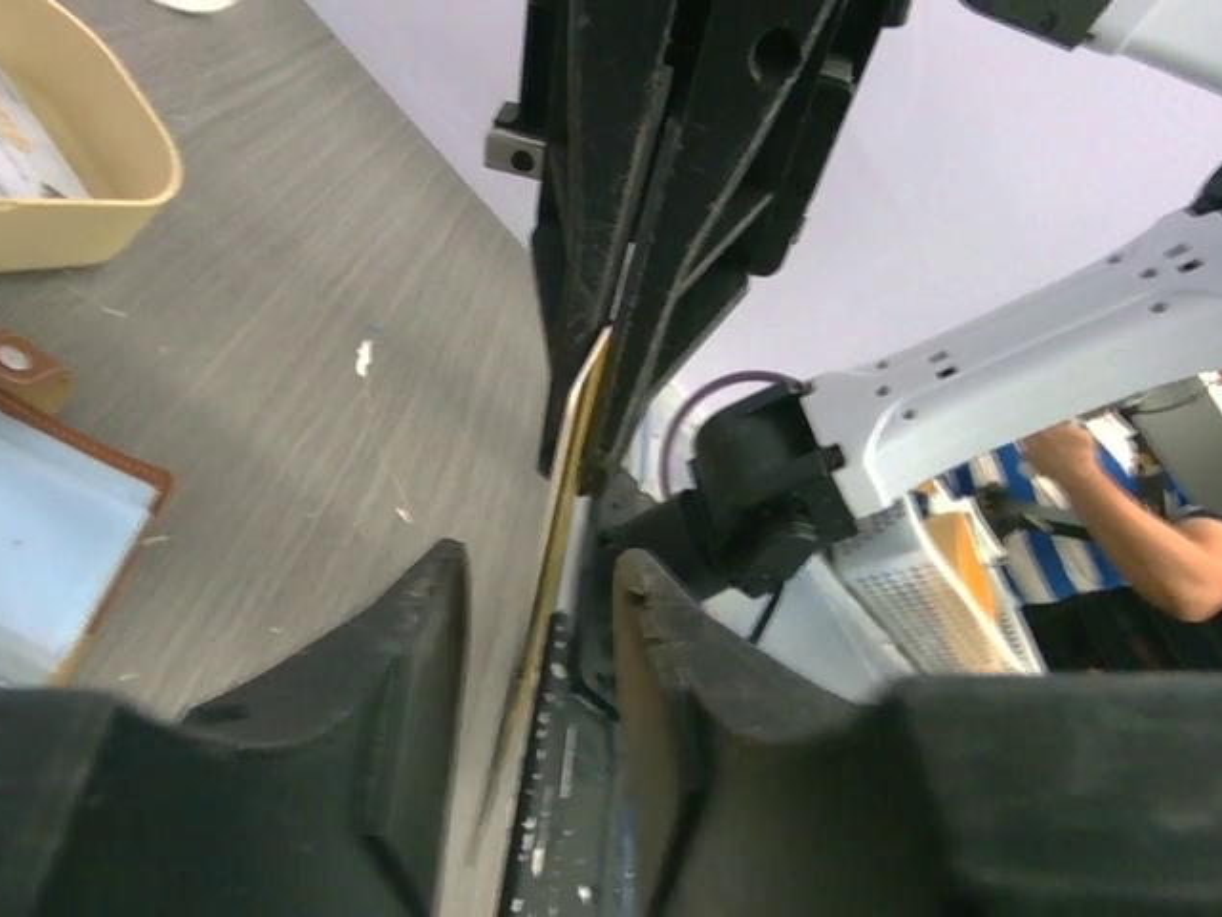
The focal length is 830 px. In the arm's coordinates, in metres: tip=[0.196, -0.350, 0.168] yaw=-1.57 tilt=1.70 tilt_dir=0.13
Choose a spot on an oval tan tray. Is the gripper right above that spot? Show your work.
Oval tan tray: at (27, 230)
Spot straight below the gripper: (124, 844)
Offset right in the image: about -0.115 m
Offset up in the image: about 0.141 m
Image right, in the arm's axes = (cos(yaw), sin(yaw)) = (cos(-1.57), sin(-1.57)) = (0.001, -1.000)
Image up, in the arm's axes = (-sin(yaw), cos(yaw)) = (1.000, 0.001)
Move = offset right * image right + offset up * image up = -0.115 * (0.001, -1.000) + 0.141 * (1.000, 0.001) = (0.141, 0.115) m
Goal = tip + move = (0.196, -0.350) + (0.141, 0.115) = (0.337, -0.235) m
Length of the move = sqrt(0.141^2 + 0.115^2) = 0.182 m
Lined up (within 0.02 m)? 0.182 >= 0.02, so no
